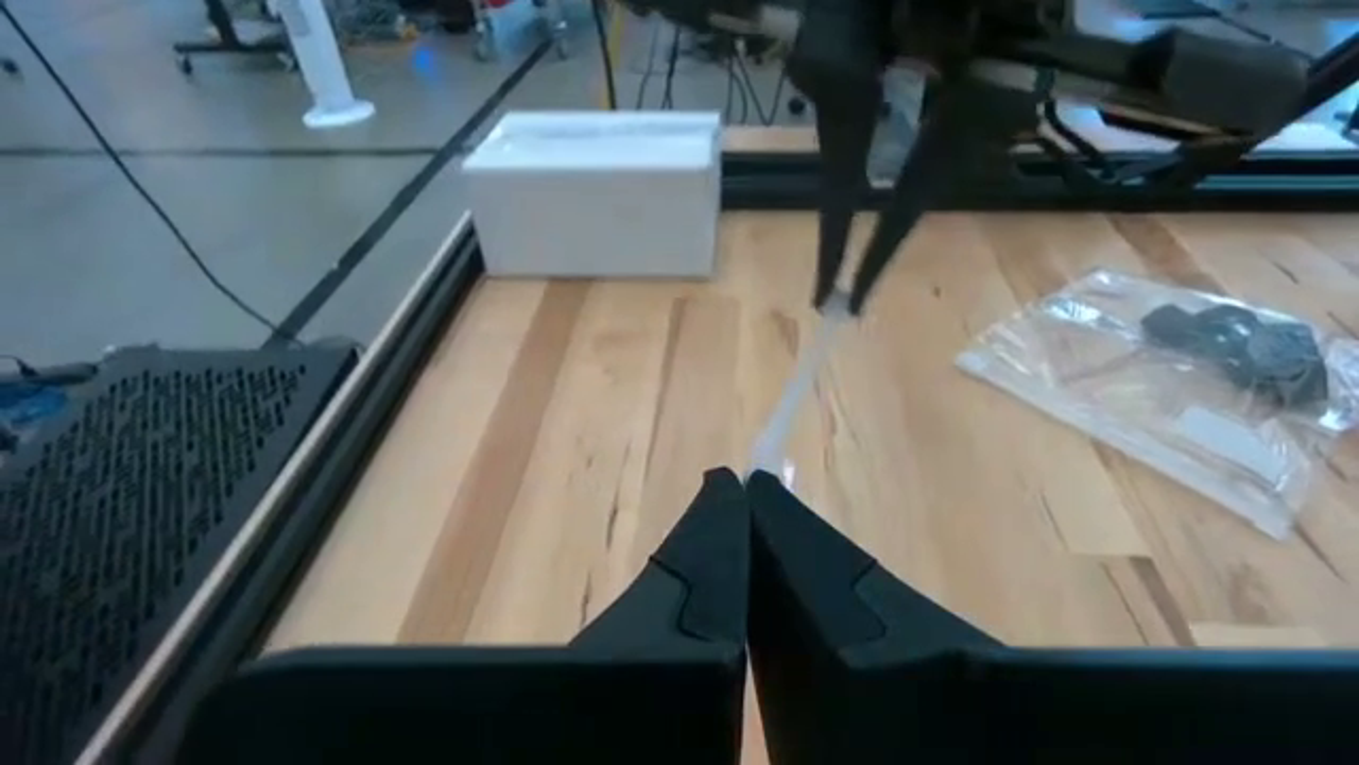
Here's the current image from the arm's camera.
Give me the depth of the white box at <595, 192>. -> 42.8 cm
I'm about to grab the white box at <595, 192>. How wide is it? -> 15.9 cm
